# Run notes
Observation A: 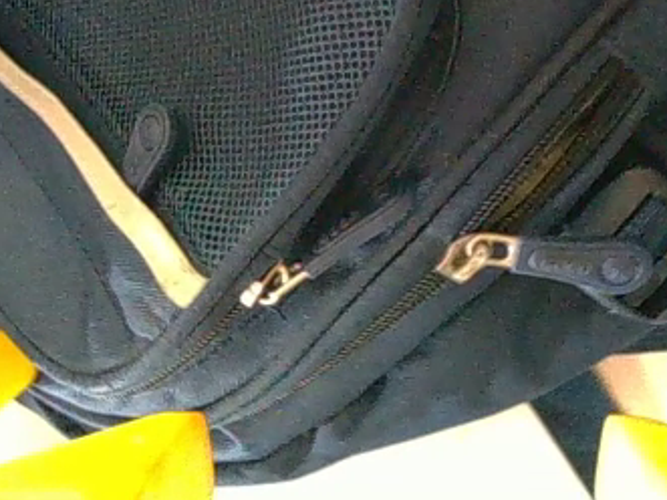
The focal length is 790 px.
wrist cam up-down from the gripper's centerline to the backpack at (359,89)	up 12 mm
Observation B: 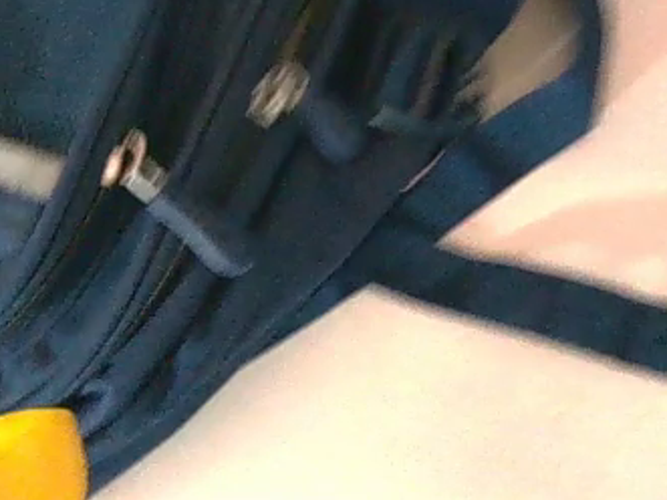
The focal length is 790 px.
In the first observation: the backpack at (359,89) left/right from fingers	left 10 mm
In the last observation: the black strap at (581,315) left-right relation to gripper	right
